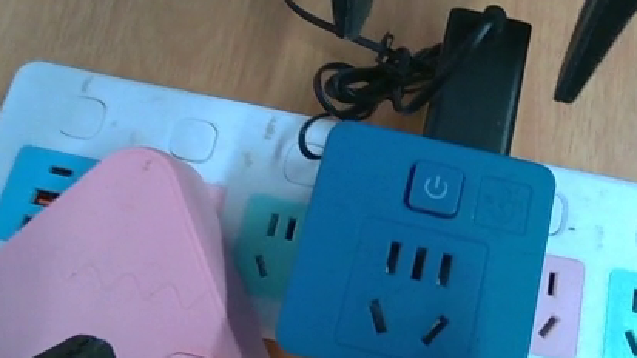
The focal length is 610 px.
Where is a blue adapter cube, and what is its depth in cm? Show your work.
Position in the image: (414, 287)
Edges: (302, 232), (538, 289)
Apparent span = sqrt((538 - 302)**2 + (289 - 232)**2) = 243 px
Real span ~ 5.8 cm
Depth = focal length * real span / apparent span = 610 * 5.8 / 243 = 14.6 cm
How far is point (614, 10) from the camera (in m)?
0.15
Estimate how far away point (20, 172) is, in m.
0.21
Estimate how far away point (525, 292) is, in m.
0.14
